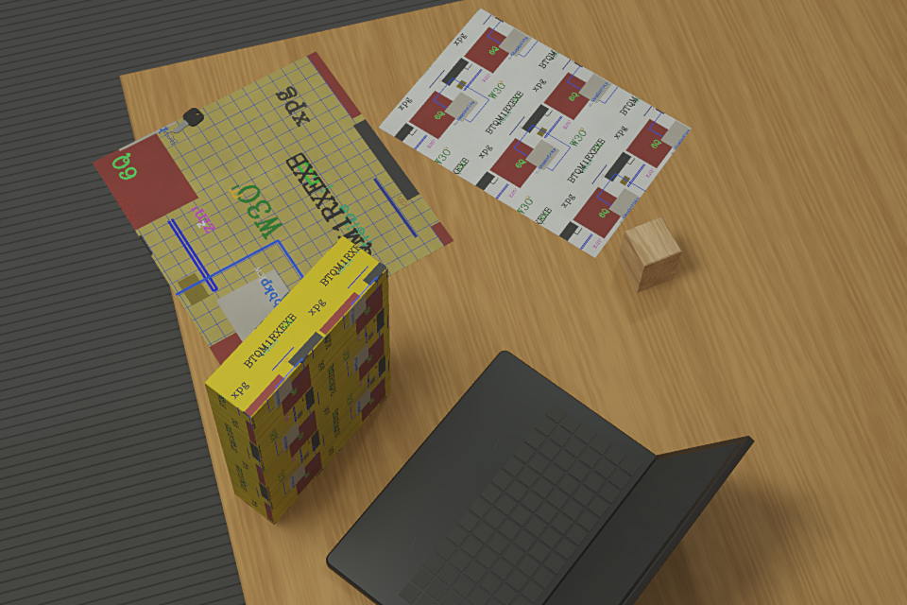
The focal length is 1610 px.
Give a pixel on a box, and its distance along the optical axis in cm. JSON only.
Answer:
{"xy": [304, 379], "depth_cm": 145.3}

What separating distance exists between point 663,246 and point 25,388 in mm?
1098

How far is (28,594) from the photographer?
2243 mm

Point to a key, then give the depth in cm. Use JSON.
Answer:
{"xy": [190, 119], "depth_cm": 185.8}

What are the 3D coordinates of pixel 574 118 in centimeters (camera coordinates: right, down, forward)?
(14.1, -21.4, 187.7)

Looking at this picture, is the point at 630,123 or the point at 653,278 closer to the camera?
the point at 653,278

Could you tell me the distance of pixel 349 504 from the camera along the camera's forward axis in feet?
5.43

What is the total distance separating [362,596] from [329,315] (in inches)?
13.00

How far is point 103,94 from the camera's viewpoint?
262.5 centimetres

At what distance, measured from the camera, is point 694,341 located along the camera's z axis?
1.75 metres

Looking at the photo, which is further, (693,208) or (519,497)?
(693,208)

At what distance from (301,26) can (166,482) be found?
0.83 meters

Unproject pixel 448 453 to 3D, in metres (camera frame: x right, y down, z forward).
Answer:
(-0.005, 0.156, 1.670)

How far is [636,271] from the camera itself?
5.738 feet

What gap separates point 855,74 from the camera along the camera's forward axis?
6.285 feet

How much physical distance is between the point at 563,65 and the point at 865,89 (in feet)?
1.18

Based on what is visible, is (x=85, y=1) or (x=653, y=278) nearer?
(x=653, y=278)

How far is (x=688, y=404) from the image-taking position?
171.5cm

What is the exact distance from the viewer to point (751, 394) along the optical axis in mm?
1722
